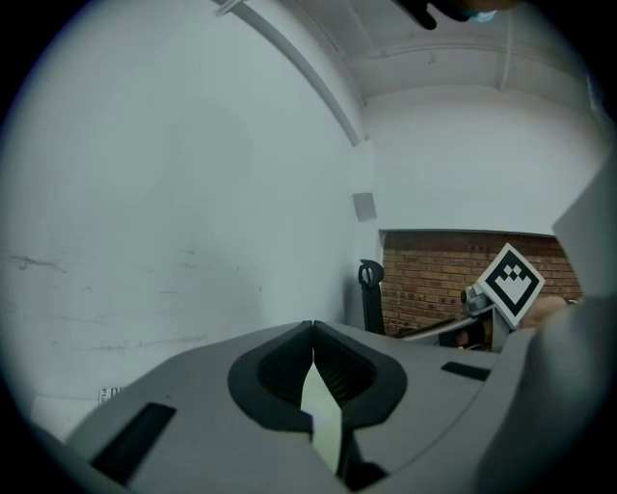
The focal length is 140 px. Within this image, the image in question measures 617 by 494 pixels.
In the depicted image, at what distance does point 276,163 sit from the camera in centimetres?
46.7

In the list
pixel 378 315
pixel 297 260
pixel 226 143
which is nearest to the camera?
pixel 226 143

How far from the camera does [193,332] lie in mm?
260

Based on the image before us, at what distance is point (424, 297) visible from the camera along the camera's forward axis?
949mm

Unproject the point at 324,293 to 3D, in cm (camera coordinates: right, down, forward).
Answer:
(7.5, 24.3, 74.2)

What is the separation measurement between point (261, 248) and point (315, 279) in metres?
0.333

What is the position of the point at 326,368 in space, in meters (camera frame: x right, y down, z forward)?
(0.011, 0.085, 0.086)

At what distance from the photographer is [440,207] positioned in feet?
2.761

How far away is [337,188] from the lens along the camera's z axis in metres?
0.855

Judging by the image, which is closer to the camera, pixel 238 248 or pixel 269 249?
pixel 238 248

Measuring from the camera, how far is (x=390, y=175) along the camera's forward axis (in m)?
1.042

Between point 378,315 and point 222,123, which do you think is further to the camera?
point 378,315

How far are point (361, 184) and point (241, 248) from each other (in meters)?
0.975

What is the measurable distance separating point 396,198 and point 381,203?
5.01 inches

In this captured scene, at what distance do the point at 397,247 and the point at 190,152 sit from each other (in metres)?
1.367

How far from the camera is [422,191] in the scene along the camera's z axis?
912 mm

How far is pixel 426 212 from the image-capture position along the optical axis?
2.924 ft
